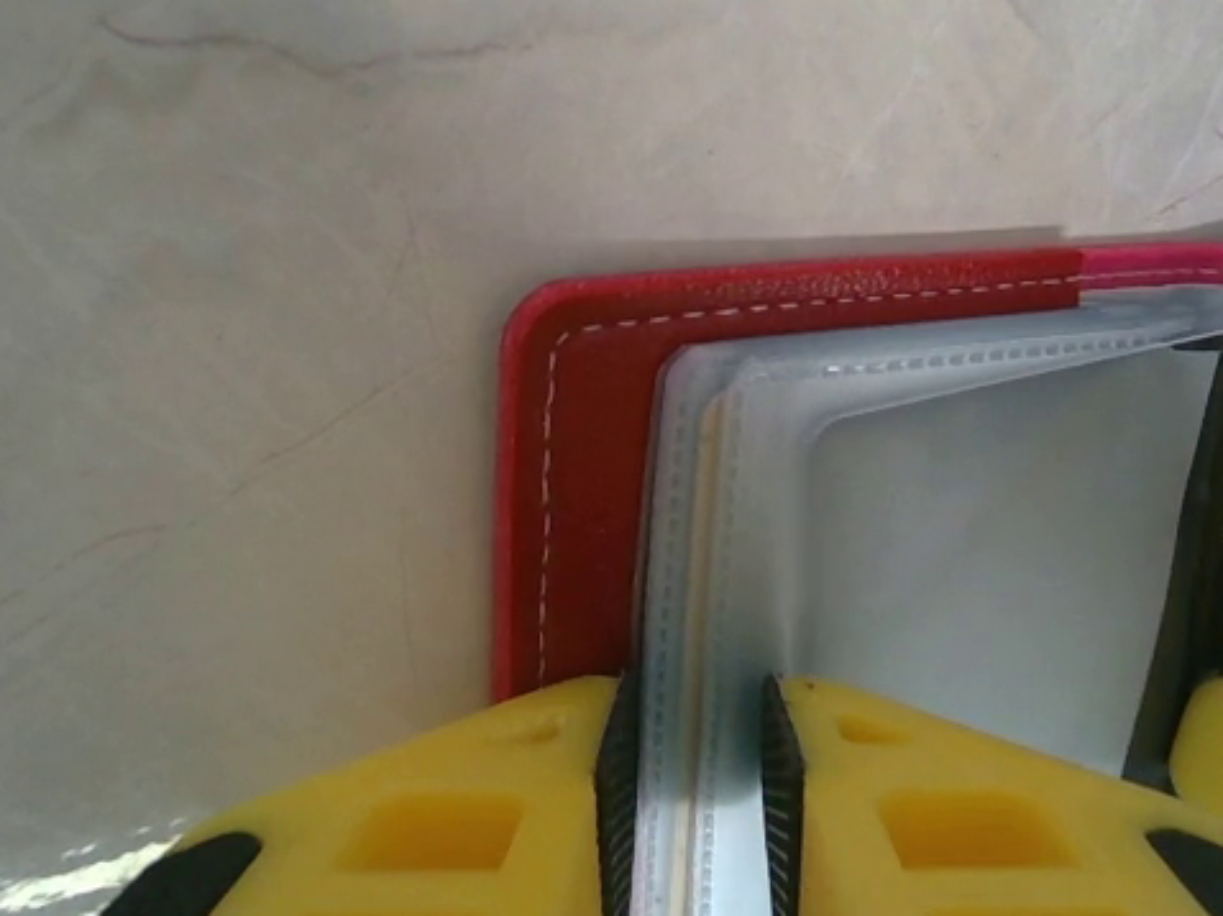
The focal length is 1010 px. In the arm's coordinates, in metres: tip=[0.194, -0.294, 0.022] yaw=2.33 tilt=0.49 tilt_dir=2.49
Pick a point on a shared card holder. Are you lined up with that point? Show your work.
Shared card holder: pixel (574, 500)
Going straight down, the gripper lands at: (700, 728)
Gap right in the image ~ -0.009 m
Gap up in the image ~ 0.025 m
Image right, in the arm's axes = (cos(yaw), sin(yaw)) = (cos(2.33), sin(2.33)) = (-0.688, 0.725)
Image up, in the arm's axes = (-sin(yaw), cos(yaw)) = (-0.725, -0.688)
Move = gap right * image right + gap up * image up = -0.009 * (-0.688, 0.725) + 0.025 * (-0.725, -0.688) = (-0.012, -0.024) m
Goal = tip + move = (0.194, -0.294) + (-0.012, -0.024) = (0.182, -0.318) m
Distance to move = sqrt((-0.012)**2 + (-0.024)**2) = 0.027 m
Lined up (within 0.02 m)? 0.027 >= 0.02, so no
